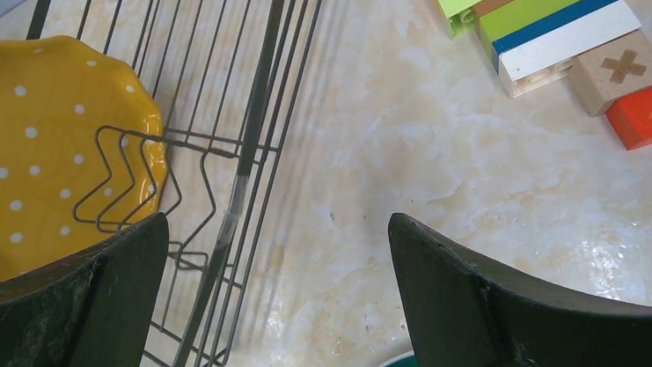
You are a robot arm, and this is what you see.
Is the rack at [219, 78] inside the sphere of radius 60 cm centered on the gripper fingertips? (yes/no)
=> Yes
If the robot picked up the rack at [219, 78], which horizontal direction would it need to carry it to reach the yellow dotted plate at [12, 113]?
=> Left
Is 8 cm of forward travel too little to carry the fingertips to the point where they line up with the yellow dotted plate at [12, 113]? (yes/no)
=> Yes
